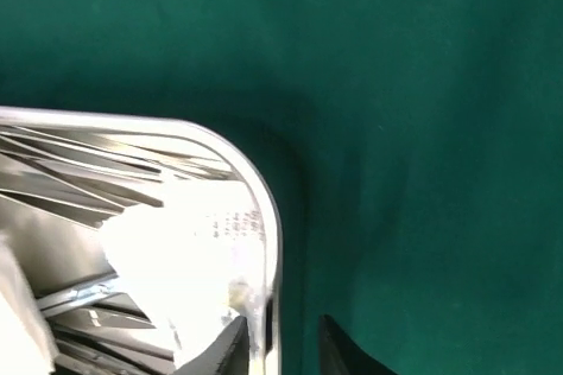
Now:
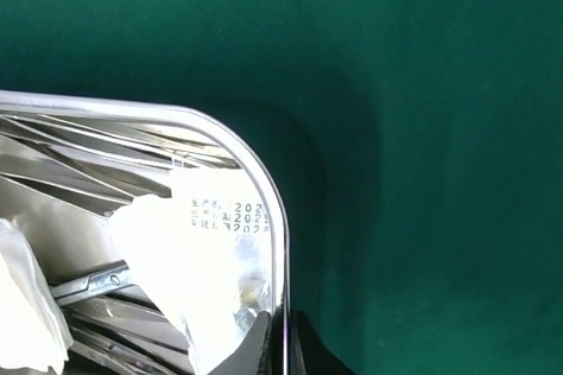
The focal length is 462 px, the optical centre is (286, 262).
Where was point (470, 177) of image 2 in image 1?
[431, 354]
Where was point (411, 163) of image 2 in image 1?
[390, 334]
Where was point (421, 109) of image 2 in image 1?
[405, 303]
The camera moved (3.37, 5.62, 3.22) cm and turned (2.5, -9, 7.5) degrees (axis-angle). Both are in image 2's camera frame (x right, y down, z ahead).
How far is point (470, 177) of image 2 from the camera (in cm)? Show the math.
Same point in image 1: (431, 354)
Lens distortion: small
With the camera's turn undone = (431, 354) rotated by (-2.5, 9, -7.5) degrees = (531, 356)
Shift in y = 356 - 177 = 179 px
Pixels from centre = 356 - 262 = 94 px
Depth = (focal length * move down - pixels from centre * move ahead) / shift = (462 * 5.62 - 94 * 3.22) / 179 = (2596.44 - 302.68) / 179 = 2293.76 / 179 = 12.8 cm
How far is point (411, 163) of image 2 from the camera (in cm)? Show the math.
Same point in image 1: (390, 334)
Lens distortion: small
With the camera's turn undone = (390, 334) rotated by (-2.5, 9, -7.5) degrees = (481, 339)
Shift in y = 339 - 163 = 176 px
Pixels from centre = 339 - 262 = 77 px
Depth = (focal length * move down - pixels from centre * move ahead) / shift = (462 * 5.62 - 77 * 3.22) / 176 = (2596.44 - 247.94) / 176 = 2348.5 / 176 = 13.3 cm
